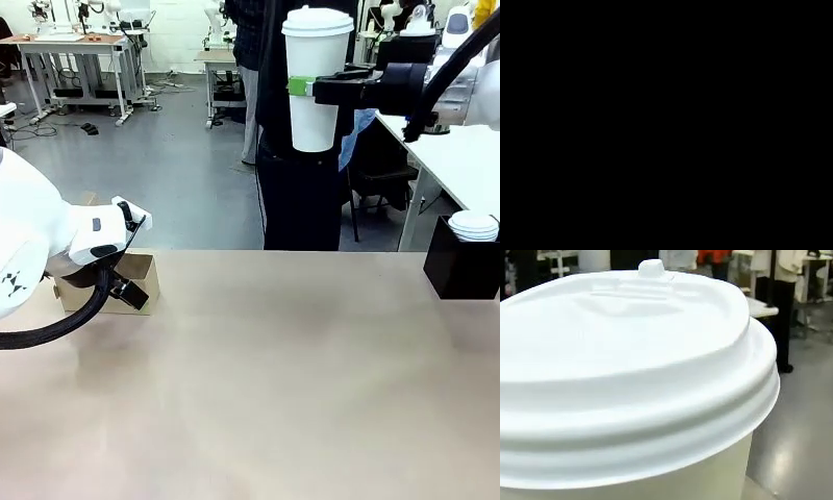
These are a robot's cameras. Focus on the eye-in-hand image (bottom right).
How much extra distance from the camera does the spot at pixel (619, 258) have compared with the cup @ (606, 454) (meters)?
Around 6.88 meters
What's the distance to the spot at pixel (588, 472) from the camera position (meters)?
Around 0.06 meters
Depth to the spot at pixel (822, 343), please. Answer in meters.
Around 4.24 meters
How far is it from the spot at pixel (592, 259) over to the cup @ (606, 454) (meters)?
Around 4.45 meters
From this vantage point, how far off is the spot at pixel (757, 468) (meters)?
Around 2.29 meters
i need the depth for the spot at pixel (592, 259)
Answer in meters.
Around 4.26 meters
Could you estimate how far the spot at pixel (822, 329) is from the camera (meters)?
Around 4.62 meters
